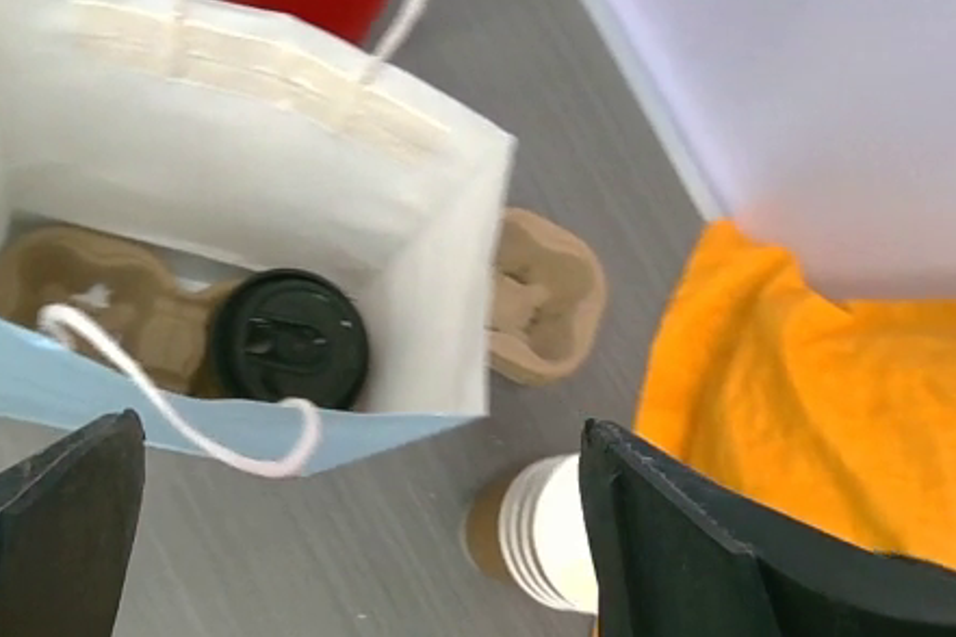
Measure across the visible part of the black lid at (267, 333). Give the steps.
Actual size ≈ 8.1 cm
Endpoints: (213, 327), (366, 345)
Size in pixels = √((366 - 213)² + (345 - 327)²) = 154 px
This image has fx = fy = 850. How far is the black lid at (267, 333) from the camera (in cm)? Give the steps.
Depth = focal length × actual size / size in pixels = 850 × 8.1 / 154 = 44.7 cm
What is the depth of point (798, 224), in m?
0.674
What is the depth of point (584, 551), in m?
0.456
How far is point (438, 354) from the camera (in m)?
0.360
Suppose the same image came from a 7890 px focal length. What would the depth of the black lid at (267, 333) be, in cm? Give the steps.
Depth = focal length × actual size / size in pixels = 7890 × 8.1 / 154 = 415.0 cm
